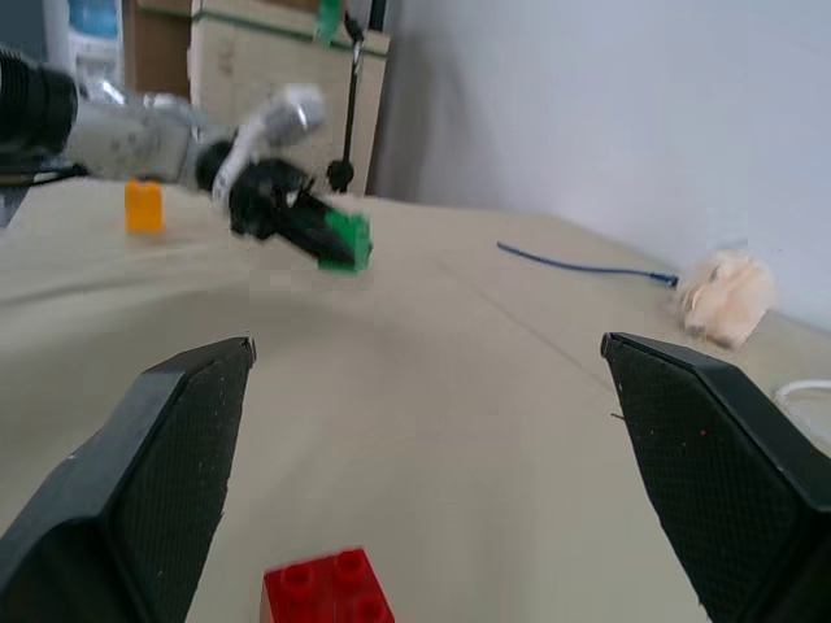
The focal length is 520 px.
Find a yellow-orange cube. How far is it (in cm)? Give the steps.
Location: (144, 205)
Endpoints: (125, 208), (162, 208)
Apparent size = 162 - 125 = 37 px
Actual size: about 3.2 cm
Depth = focal length * actual size / apparent size = 520 * 3.2 / 37 = 45.0 cm
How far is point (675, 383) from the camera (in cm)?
7.9
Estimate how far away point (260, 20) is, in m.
1.037
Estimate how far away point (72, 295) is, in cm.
34.6
